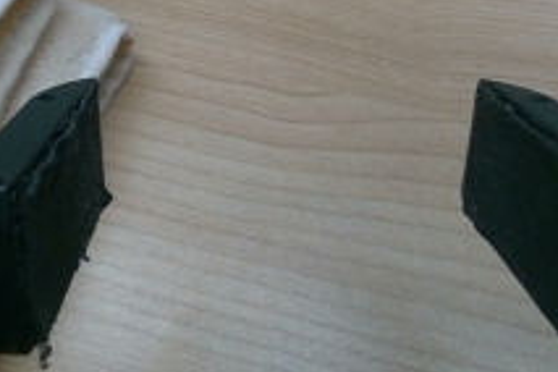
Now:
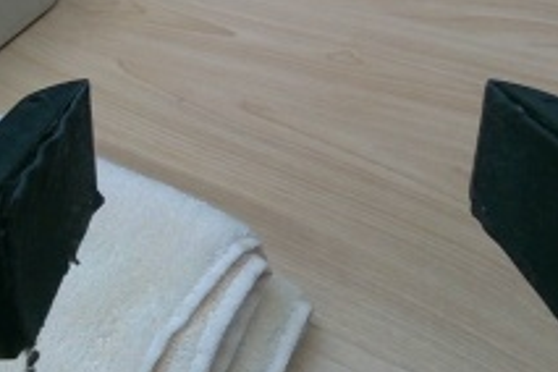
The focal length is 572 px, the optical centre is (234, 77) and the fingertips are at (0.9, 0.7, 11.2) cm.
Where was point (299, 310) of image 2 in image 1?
[112, 30]
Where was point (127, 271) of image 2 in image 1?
out of view
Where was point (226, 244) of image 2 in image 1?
out of view
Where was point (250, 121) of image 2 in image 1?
out of view
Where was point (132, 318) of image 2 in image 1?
out of view
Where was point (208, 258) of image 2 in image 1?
out of view
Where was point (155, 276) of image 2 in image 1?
out of view
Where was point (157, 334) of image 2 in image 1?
out of view
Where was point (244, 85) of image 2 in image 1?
out of view
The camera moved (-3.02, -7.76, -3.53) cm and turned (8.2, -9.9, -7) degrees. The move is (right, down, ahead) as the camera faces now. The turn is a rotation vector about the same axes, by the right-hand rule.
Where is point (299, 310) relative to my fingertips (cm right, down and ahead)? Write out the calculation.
In image 1: (112, 30)
Lens distortion: small
With the camera's turn undone = (112, 30) rotated by (-8.2, 9.9, 7) degrees = (214, 104)
Shift in y = 104 − 310 = -206 px
Pixels from centre = 104 − 77 = 27 px
Depth = (focal length × move down − pixels from centre × move ahead) / shift = (572 × (-7.76) − 27 × (-3.53)) / (-206) = (-4438.72 − (-95.31)) / (-206) = -4343.41 / (-206) = 21.1 cm
Right of the camera = (x − centre x) × depth / focal length = (299 − 234) × 21.1 / 572 = 2.4 cm
Down from the camera = (y − centre y) × depth / focal length = (310 − 77) × 21.1 / 572 = 8.6 cm
From the fingertips = (right, down, depth) − fingertips = (2.4, 8.6, 21.1) − (0.9, 0.7, 11.2) = (1.5, 7.9, 9.9) cm
Between the fingers? no
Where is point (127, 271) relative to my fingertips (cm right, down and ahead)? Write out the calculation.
In image 1: out of view, so can't triangulate
Estimated depth ≈ 19.8 cm
Right of the camera = (x − centre x) × depth / focal length = (127 − 234) × 19.8 / 572 = -3.7 cm
Down from the camera = (y − centre y) × depth / focal length = (271 − 77) × 19.8 / 572 = 6.7 cm
From the fingertips = (right, down, depth) − fingertips = (-3.7, 6.7, 19.8) − (0.9, 0.7, 11.2) = (-4.6, 6.0, 8.6) cm
Between the fingers? no
